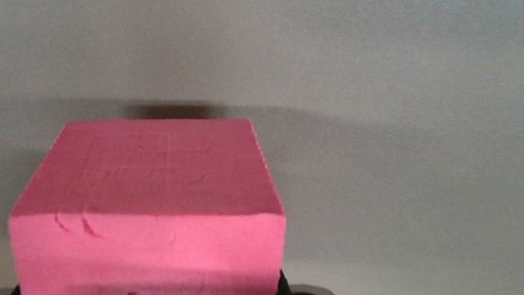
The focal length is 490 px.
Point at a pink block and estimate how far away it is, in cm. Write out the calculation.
Pixel: (146, 223)
Edge pixels: (13, 249), (283, 249)
Apparent size = 283 - 13 = 270 px
True size ≈ 6.0 cm
Distance = focal length × true size / apparent size = 490 × 6.0 / 270 = 10.9 cm
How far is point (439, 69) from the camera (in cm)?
17.7
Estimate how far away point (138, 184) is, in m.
0.119
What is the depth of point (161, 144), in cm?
14.3
